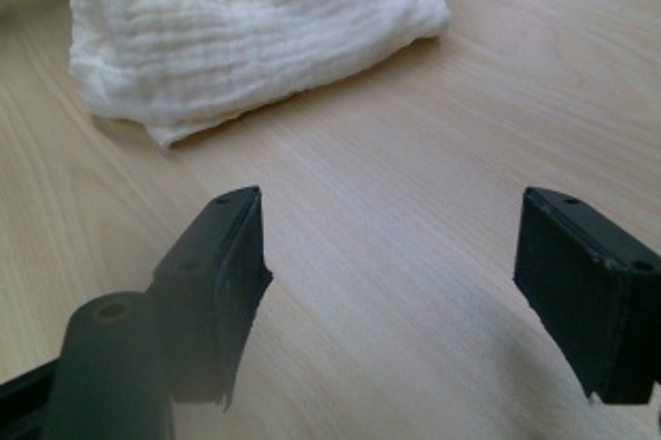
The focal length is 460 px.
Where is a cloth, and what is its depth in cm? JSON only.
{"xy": [241, 22], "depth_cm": 20.0}
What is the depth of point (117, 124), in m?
0.21
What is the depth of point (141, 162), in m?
0.19
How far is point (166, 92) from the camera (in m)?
0.20
